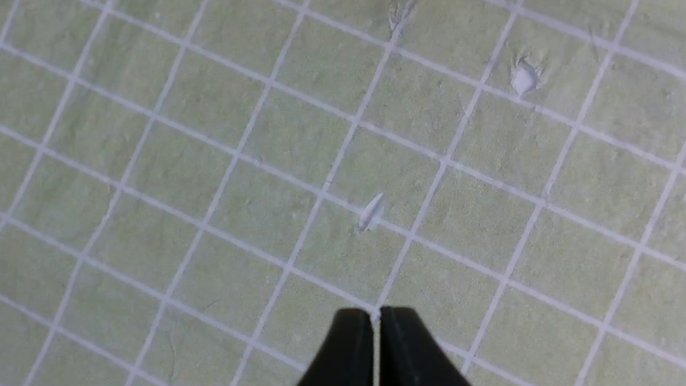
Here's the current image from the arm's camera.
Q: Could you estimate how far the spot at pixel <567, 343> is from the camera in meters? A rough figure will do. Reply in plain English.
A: 0.30 m or so.
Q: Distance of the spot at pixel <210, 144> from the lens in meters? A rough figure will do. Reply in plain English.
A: Roughly 0.33 m from the viewpoint.
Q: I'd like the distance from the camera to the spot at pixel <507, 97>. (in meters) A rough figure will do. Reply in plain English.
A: 0.31 m.
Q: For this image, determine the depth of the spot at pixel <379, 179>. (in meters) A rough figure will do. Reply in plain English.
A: Looks like 0.32 m.
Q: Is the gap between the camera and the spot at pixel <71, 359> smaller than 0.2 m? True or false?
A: false
